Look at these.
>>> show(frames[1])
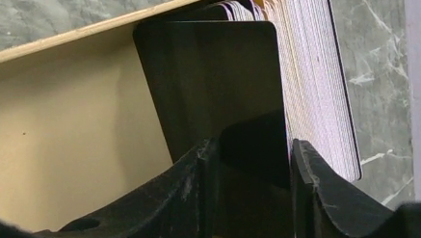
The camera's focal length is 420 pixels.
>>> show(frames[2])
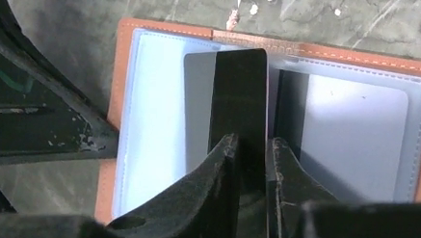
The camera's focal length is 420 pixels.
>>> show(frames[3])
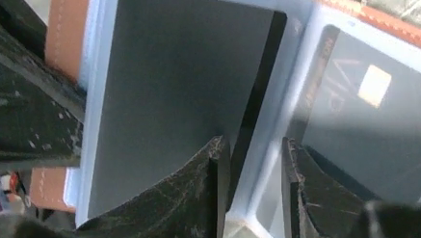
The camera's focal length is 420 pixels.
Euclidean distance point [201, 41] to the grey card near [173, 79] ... 0.015 meters
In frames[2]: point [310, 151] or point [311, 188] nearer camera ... point [311, 188]
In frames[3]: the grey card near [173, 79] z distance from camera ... 0.139 meters
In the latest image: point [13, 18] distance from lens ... 0.140 meters
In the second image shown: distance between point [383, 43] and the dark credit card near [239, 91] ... 0.052 meters
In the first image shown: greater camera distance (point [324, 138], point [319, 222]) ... point [324, 138]
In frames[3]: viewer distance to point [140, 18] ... 0.126 meters
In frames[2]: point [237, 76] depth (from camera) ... 0.150 meters
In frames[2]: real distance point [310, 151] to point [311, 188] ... 0.049 meters
